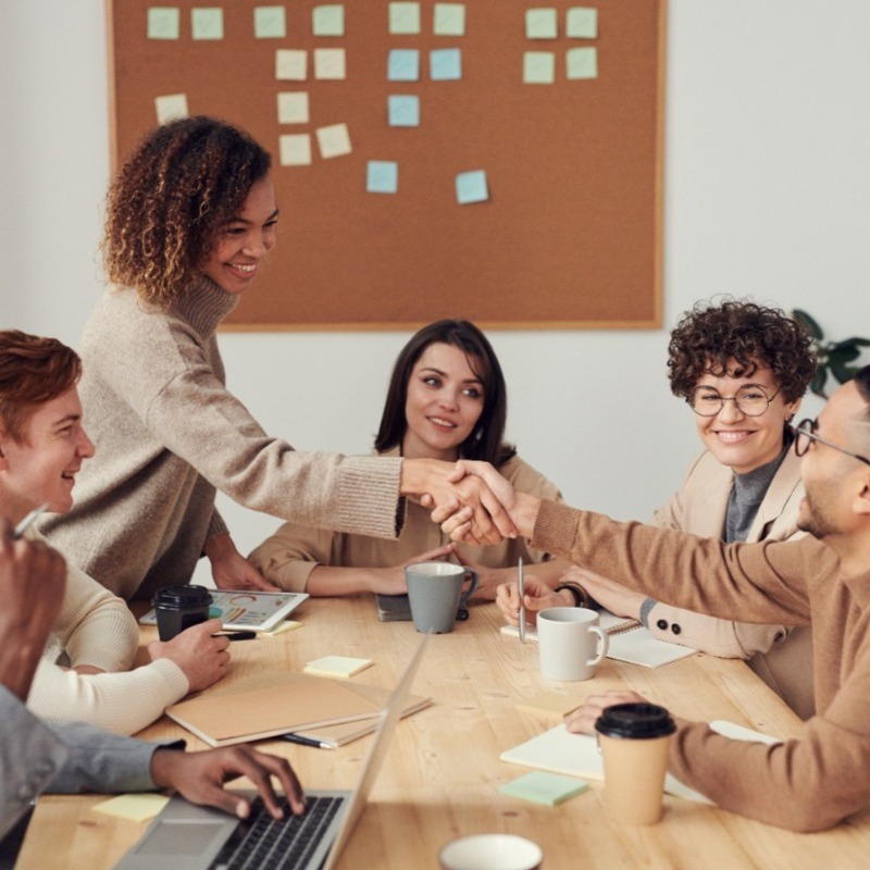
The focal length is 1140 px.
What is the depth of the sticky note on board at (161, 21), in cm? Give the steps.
Edge pixels: (163, 7), (163, 40)
Real span ≈ 9.4 cm
Apparent span = 40 - 7 = 33 px
Depth = focal length · real span / apparent span = 1140 · 9.4 / 33 = 324.7 cm
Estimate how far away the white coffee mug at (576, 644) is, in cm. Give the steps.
Edge pixels: (572, 606), (572, 682)
Real span ≈ 10.8 cm
Apparent span = 682 - 606 = 76 px
Depth = focal length · real span / apparent span = 1140 · 10.8 / 76 = 162.0 cm
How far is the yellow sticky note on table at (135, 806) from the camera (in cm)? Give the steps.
Edge pixels: (92, 809), (164, 807)
Real span ≈ 7.7 cm
Apparent span = √((164 - 92)² + (809 - 807)²) = 72 px
Depth = focal length · real span / apparent span = 1140 · 7.7 / 72 = 121.9 cm
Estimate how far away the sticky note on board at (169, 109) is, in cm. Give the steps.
Edge pixels: (155, 111), (188, 106)
Real span ≈ 9.7 cm
Apparent span = √((188 - 155)² + (111 - 106)²) = 33 px
Depth = focal length · real span / apparent span = 1140 · 9.7 / 33 = 335.1 cm
